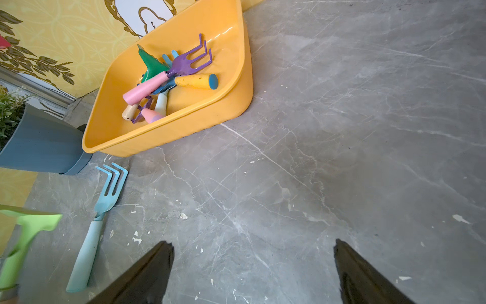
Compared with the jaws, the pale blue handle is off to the left.
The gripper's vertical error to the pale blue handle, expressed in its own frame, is 21.4 cm down.
